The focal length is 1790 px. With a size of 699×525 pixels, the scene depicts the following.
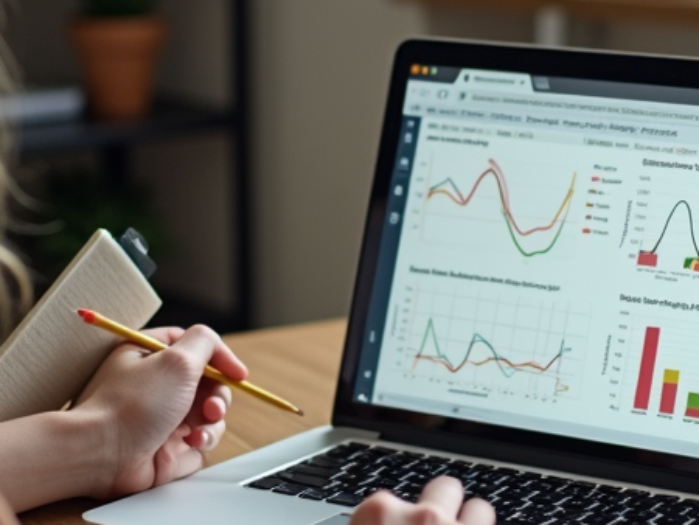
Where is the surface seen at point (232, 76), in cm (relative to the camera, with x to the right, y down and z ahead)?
(-20, -32, 310)

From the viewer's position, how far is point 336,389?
4.03 feet

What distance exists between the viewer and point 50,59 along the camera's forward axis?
334 centimetres

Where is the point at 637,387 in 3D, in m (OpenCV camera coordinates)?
(0.18, 0.08, 1.10)

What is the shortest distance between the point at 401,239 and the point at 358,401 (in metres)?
0.11

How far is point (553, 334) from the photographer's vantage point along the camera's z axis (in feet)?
3.71

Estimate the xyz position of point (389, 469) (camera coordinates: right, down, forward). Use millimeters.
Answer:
(25, 129, 1126)

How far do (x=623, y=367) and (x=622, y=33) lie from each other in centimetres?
162

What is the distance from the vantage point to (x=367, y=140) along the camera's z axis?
2.86 m

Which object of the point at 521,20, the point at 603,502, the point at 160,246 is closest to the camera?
the point at 603,502

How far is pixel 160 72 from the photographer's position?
333 cm

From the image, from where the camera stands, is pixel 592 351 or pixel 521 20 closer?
pixel 592 351

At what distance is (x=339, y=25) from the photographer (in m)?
2.90

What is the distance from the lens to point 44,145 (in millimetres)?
2875

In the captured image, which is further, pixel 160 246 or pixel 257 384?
pixel 160 246

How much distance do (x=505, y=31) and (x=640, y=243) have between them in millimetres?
1610

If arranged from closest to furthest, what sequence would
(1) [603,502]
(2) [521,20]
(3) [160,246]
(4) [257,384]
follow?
(1) [603,502] < (4) [257,384] < (2) [521,20] < (3) [160,246]

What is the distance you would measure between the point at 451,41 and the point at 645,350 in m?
0.25

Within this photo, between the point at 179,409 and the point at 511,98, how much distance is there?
29 cm

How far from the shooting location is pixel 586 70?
1150 mm

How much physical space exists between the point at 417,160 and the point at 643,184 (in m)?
0.16

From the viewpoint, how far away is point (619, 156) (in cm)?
113

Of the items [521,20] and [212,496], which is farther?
[521,20]
